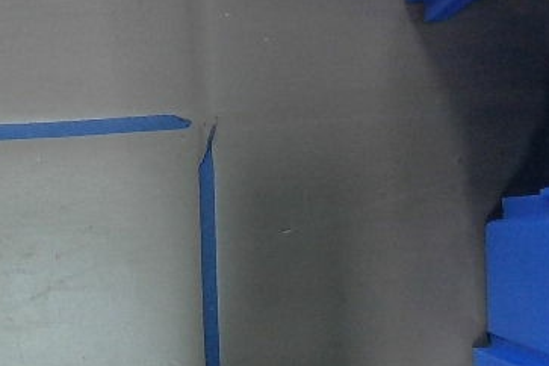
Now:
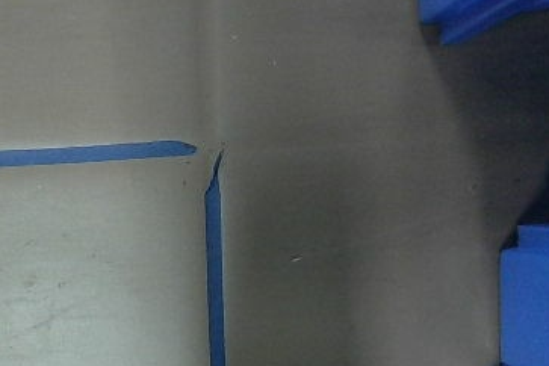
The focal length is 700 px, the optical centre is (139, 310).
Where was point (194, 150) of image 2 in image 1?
[188, 124]
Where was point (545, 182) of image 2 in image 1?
[529, 156]
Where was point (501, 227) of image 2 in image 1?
[486, 200]
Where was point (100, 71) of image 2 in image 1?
[98, 49]
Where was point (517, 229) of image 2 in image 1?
[502, 201]
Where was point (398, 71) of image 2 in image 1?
[386, 49]
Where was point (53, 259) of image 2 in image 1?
[51, 231]
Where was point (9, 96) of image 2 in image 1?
[10, 72]
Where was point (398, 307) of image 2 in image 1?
[388, 278]
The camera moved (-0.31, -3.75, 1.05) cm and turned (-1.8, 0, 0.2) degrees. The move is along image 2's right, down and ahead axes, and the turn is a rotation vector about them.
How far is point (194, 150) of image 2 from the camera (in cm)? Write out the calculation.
Same point in image 1: (188, 124)
Lens distortion: small
Without the rotation = (188, 124) rotated by (1.8, 0, -0.2) degrees = (188, 100)
Parallax in y = 100 - 150 = -50 px
Pixels from centre = 100 - 310 = -210 px
Depth = (focal length · move down - pixels from centre · move ahead) / parallax = (700 · (-3.75) - (-210) · 1.05) / (-50) = (-2625 - (-220.5)) / (-50) = -2404.5 / (-50) = 48.1 cm
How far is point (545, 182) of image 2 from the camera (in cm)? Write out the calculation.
Same point in image 1: (529, 156)
Lens distortion: small
Without the rotation = (529, 156) rotated by (1.8, 0, -0.2) degrees = (531, 131)
Parallax in y = 131 - 182 = -51 px
Pixels from centre = 131 - 310 = -179 px
Depth = (focal length · move down - pixels from centre · move ahead) / parallax = (700 · (-3.75) - (-179) · 1.05) / (-51) = (-2625 - (-187.95)) / (-51) = -2437.05 / (-51) = 47.8 cm
